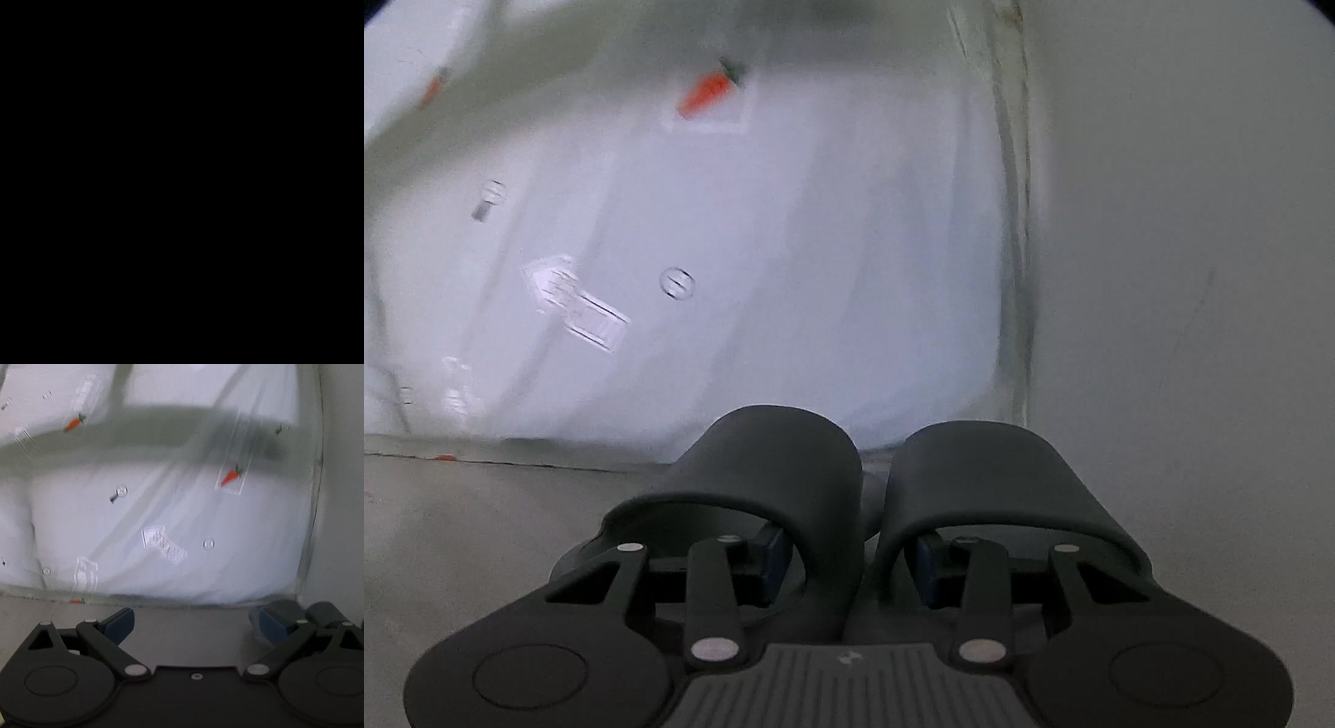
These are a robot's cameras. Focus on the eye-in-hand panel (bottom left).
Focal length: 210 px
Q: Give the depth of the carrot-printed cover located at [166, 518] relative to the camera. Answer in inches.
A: approximately 21.3 in
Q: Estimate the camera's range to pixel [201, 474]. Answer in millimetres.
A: approximately 501 mm
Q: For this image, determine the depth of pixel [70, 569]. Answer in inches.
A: approximately 23.3 in
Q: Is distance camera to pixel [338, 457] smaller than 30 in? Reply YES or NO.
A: YES
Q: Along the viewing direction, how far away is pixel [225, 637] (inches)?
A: approximately 19.4 in
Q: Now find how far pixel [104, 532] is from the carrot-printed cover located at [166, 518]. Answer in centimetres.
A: approximately 18.1 cm
